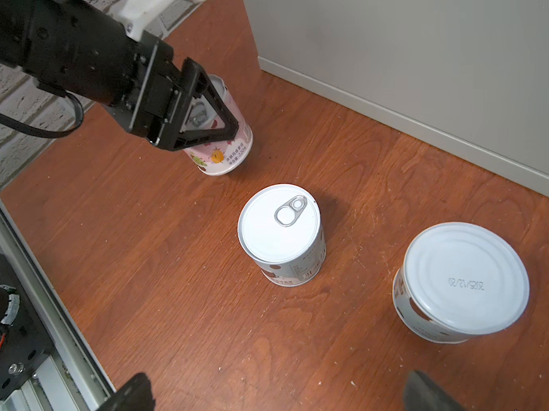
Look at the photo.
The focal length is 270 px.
| gripper advance to level with the pink-labelled can near (216, 158) | 22.7 cm |
| the short wide can near (462, 286) left/right of gripper | right |
| the pull-tab can near (280, 231) separation from fingertips | 15.2 cm |
| the pink-labelled can near (216, 158) in-plane end effector correction | left 6.0 cm / up 2.6 cm |
| the short wide can near (462, 286) along-axis offset from fingertips | 8.7 cm |
